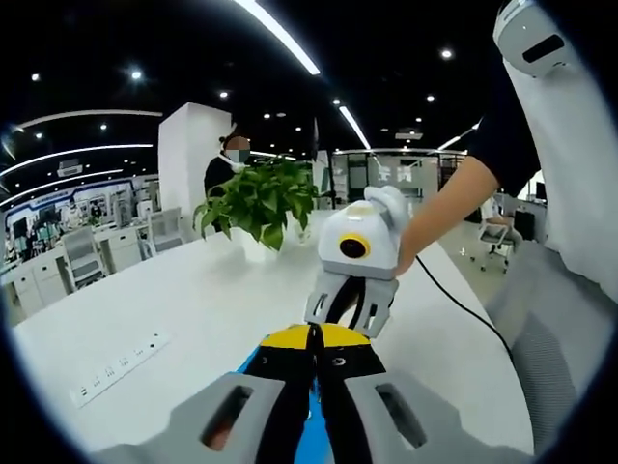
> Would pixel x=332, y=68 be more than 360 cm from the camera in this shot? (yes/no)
no
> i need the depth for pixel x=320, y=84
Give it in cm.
286.9 cm
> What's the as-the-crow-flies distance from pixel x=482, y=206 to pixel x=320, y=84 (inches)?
123.3 in
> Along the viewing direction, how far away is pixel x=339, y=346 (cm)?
8.1 cm
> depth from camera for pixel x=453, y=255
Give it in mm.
2581 mm
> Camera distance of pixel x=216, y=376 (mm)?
213 mm
